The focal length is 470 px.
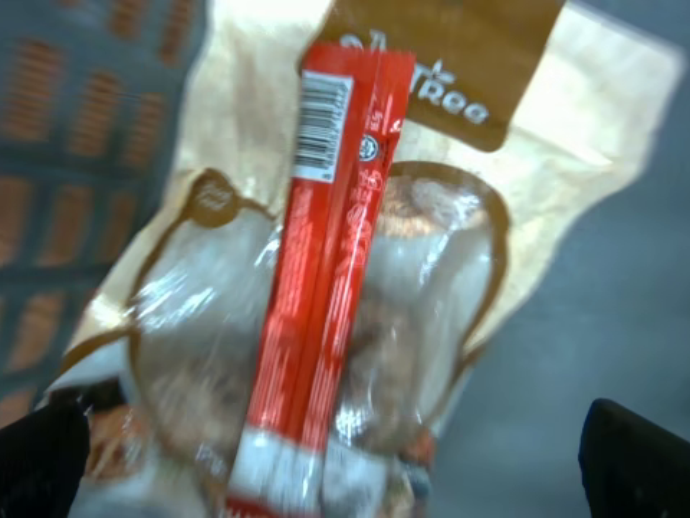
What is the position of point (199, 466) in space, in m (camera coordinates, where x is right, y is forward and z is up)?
(-0.052, 0.162, -0.074)

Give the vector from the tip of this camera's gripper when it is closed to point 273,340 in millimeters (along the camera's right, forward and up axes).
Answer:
(-18, 56, 8)

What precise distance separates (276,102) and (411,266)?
0.070 m

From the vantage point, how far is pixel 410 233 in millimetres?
151

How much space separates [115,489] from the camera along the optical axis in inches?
6.76

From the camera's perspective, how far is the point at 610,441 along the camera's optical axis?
0.080 metres

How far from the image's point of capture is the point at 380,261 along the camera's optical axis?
151mm

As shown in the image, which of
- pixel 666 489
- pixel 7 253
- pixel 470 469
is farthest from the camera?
pixel 470 469

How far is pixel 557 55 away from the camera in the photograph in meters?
0.151

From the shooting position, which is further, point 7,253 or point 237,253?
point 237,253

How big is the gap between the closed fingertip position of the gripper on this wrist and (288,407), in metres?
0.059

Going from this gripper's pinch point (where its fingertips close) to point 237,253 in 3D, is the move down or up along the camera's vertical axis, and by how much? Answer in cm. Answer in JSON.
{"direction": "up", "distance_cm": 3.6}

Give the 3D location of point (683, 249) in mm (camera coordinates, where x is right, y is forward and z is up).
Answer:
(116, 163, 3)

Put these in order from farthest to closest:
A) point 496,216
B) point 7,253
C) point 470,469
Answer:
point 470,469, point 496,216, point 7,253

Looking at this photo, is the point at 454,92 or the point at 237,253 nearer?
the point at 454,92

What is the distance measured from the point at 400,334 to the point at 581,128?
3.44 inches

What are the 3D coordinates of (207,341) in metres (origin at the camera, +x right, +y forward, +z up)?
(-0.049, 0.165, -0.030)

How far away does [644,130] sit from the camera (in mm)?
155

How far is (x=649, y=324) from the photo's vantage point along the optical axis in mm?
166

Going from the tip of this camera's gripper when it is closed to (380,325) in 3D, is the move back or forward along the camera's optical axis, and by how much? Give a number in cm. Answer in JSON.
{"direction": "forward", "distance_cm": 5.8}

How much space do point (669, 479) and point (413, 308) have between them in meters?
0.091

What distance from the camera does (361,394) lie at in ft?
0.503

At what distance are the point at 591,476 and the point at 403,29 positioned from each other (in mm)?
129

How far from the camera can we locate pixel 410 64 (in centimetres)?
14.1

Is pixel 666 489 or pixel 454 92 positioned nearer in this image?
pixel 666 489

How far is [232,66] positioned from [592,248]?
0.139 metres
